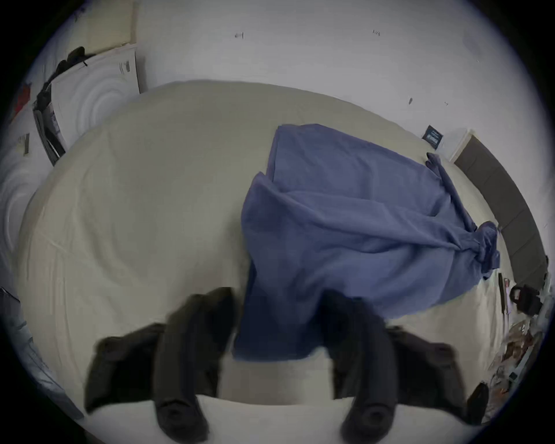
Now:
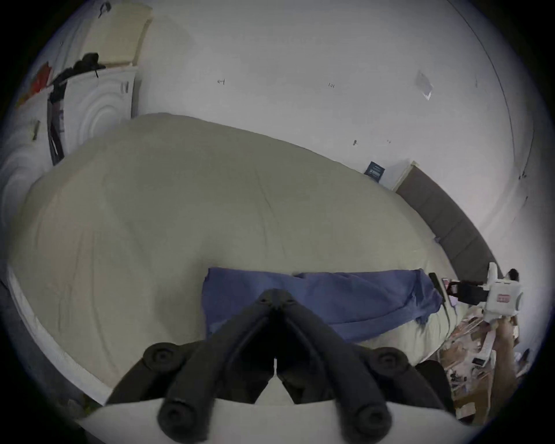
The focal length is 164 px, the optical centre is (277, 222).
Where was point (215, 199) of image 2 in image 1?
[247, 174]
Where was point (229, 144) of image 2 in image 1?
[262, 97]
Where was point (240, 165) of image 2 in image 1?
[283, 119]
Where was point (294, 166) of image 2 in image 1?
[354, 122]
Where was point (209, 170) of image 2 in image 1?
[235, 128]
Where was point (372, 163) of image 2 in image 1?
[430, 127]
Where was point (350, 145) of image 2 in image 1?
[405, 104]
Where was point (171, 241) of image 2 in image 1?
[159, 281]
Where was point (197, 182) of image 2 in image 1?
[213, 148]
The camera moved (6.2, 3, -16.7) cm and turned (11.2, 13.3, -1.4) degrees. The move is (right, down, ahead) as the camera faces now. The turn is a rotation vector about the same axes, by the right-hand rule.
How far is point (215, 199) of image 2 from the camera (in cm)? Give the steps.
Same point in image 1: (247, 174)
Lens distortion: small
Without the rotation = (247, 174) rotated by (-11.2, -13.3, 1.4) degrees = (208, 204)
Shift in x = 208 - 215 = -7 px, too small to triangulate
Depth ~ 34.3 cm
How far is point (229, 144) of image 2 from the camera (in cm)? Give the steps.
Same point in image 1: (262, 97)
Lens distortion: too large to triangulate
Depth ~ 60.5 cm
